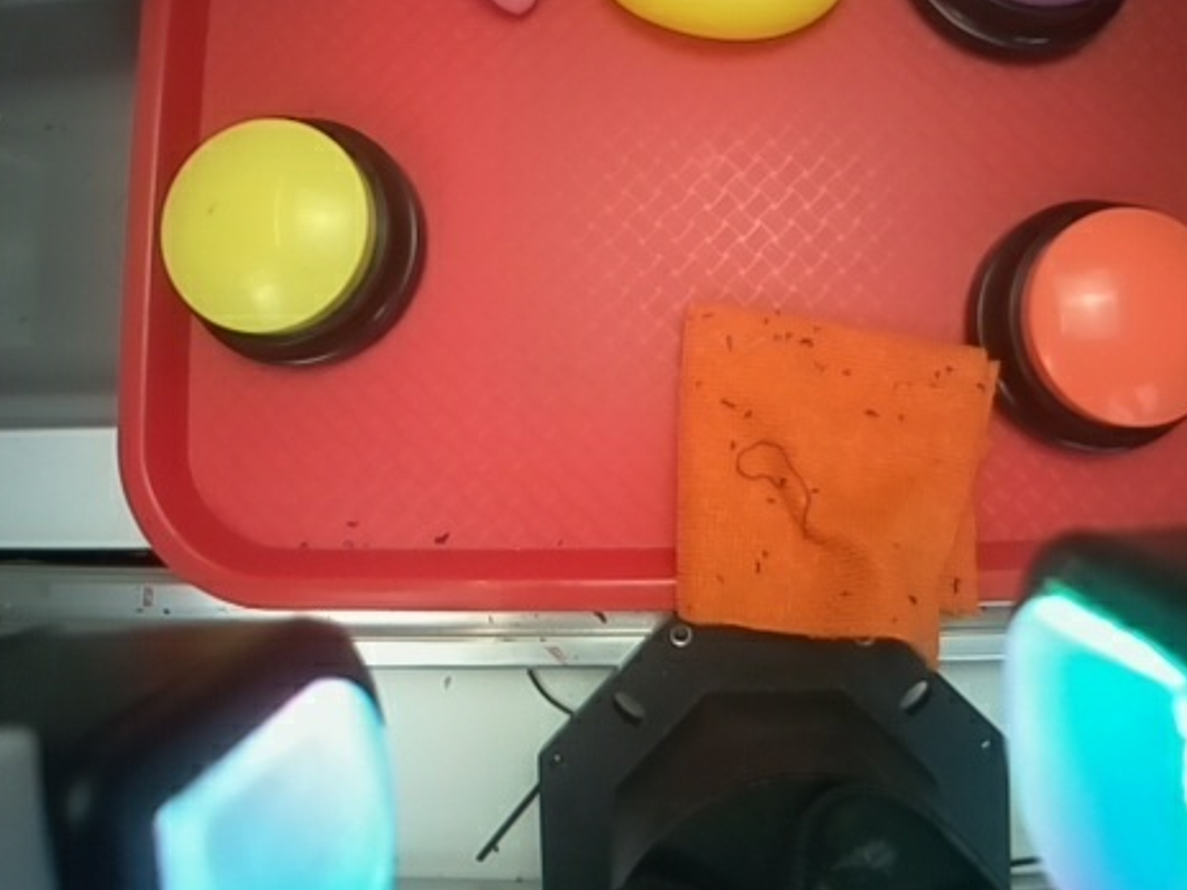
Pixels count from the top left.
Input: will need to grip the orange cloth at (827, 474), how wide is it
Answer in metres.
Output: 0.099 metres
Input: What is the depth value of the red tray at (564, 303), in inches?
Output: 11.7 inches
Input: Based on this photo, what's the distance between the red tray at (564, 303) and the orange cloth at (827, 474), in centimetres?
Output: 10.8 centimetres
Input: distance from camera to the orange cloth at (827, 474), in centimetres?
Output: 27.3 centimetres
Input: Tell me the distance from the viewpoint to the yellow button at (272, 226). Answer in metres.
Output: 0.262 metres
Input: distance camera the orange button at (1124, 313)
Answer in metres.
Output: 0.266 metres
